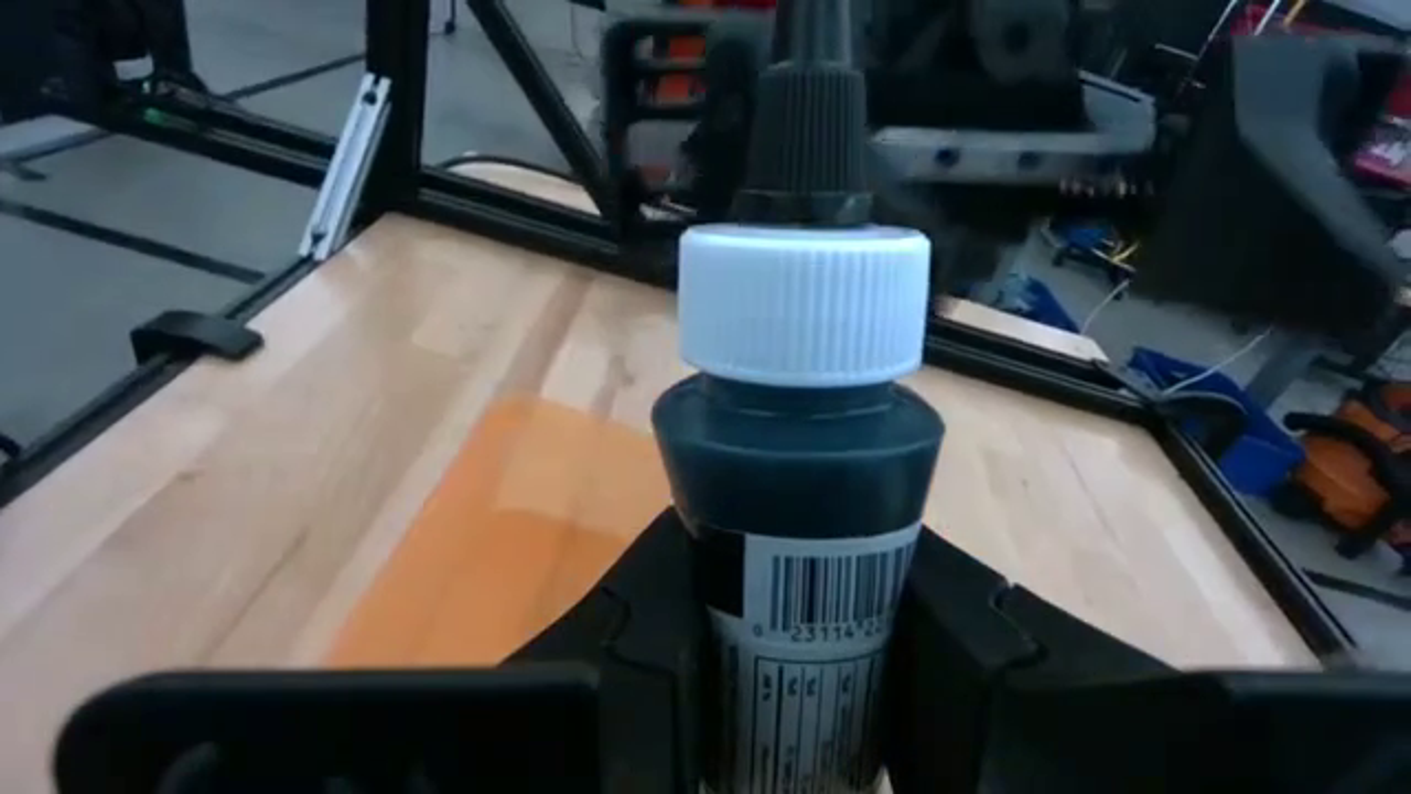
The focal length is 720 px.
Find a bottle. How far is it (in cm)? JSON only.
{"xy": [796, 437], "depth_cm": 7.3}
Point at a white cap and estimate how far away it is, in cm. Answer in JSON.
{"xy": [805, 298], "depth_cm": 7.1}
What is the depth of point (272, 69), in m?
2.783
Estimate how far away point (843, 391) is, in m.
0.075
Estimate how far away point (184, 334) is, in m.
0.399
